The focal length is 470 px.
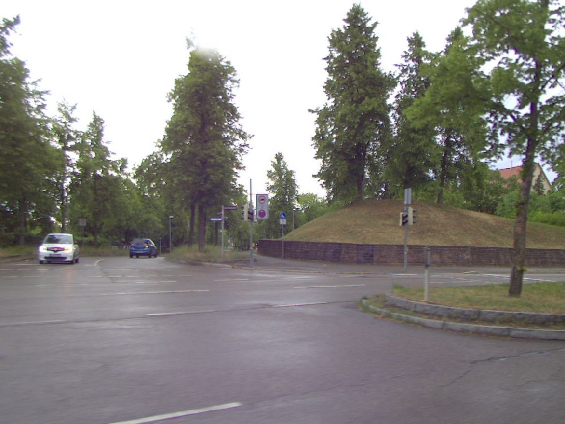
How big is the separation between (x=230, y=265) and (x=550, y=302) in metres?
16.3

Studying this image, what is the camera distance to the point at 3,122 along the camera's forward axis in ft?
76.4

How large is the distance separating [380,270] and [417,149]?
16205 mm

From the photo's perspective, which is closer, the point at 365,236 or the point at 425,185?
the point at 365,236

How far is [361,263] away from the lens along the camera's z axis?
91.8ft

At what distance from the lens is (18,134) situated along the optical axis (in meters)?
22.7

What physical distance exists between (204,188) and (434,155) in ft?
60.8

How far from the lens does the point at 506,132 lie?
1141 centimetres

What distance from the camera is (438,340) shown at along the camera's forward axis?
23.5 ft

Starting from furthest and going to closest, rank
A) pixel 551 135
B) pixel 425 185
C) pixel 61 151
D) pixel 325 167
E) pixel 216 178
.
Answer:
pixel 325 167, pixel 425 185, pixel 61 151, pixel 216 178, pixel 551 135

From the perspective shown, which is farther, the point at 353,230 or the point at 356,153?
the point at 356,153

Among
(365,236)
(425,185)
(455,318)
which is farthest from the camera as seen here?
(425,185)

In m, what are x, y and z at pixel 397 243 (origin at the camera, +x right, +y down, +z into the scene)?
(6.68, 1.84, 28.49)

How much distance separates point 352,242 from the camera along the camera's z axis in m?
28.4

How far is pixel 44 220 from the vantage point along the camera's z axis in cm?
4417

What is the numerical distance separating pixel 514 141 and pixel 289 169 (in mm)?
68535

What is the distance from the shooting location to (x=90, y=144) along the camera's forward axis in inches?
1791

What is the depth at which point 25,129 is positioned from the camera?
2379 cm

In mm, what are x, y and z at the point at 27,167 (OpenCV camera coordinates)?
(-13005, -2198, 23430)

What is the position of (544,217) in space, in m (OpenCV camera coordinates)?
(25.02, 0.61, 48.01)

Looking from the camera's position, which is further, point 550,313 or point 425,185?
point 425,185

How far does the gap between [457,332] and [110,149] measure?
43200mm

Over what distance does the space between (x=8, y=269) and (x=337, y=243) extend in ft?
58.7
